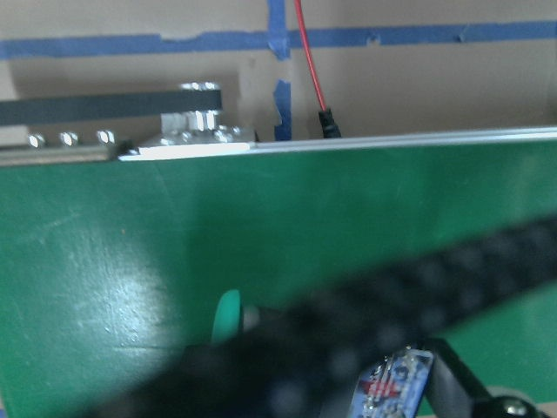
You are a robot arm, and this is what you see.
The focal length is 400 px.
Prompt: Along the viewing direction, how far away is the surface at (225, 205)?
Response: 6.8 inches

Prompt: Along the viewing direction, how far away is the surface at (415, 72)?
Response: 9.1 inches

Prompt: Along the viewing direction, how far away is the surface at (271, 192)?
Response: 6.8 inches

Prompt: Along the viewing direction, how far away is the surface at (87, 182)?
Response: 6.5 inches

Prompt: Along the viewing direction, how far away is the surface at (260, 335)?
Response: 4.9 inches

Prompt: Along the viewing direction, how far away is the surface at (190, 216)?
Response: 6.8 inches

